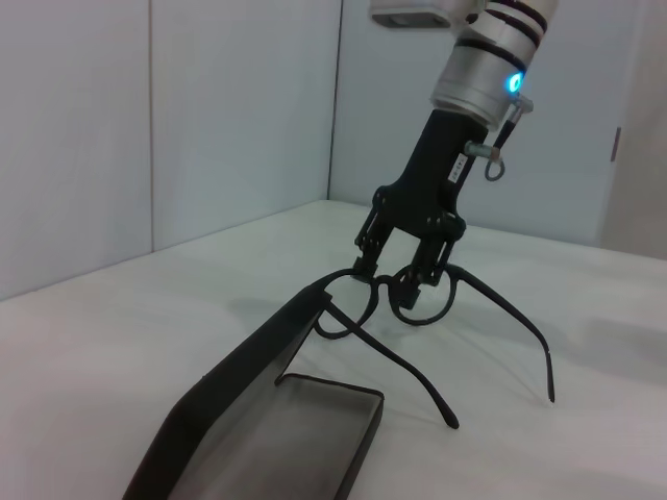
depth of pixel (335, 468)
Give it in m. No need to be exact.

Approximately 0.34 meters.

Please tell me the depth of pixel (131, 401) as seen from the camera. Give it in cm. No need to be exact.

39 centimeters.

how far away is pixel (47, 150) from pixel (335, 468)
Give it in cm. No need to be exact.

They're about 35 centimeters apart.

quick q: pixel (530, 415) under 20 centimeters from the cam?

No.

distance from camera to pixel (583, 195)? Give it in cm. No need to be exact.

Depth: 86 centimeters.

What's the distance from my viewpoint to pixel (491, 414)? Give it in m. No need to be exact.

About 0.41 meters from the camera.

